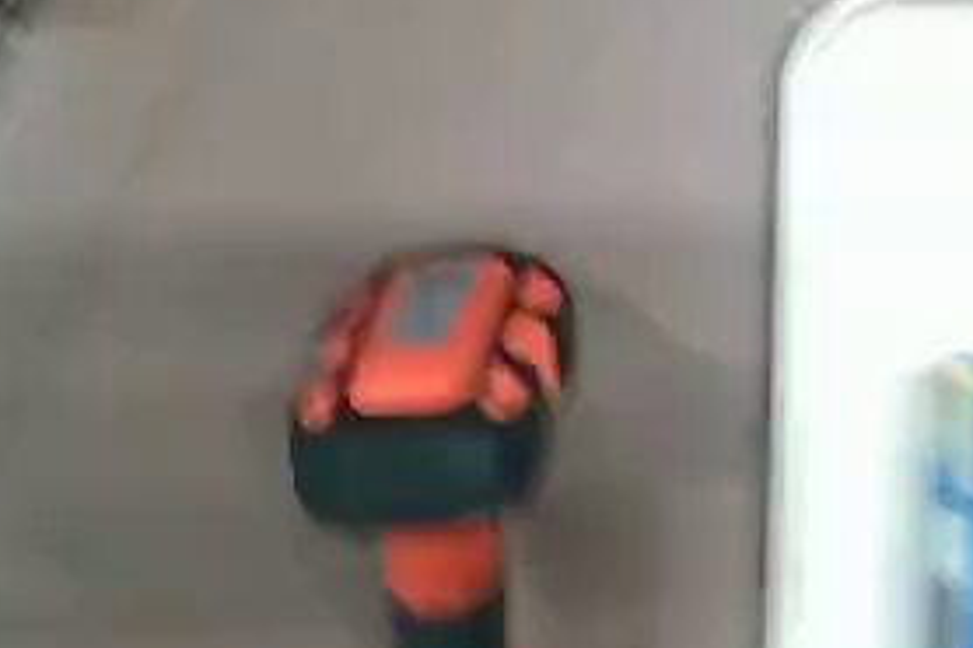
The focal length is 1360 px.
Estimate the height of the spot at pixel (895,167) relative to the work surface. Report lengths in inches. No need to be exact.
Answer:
about 0 inches
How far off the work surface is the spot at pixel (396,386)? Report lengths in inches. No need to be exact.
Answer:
about 3 inches
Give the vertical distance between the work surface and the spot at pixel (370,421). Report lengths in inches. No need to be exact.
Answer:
about 4 inches
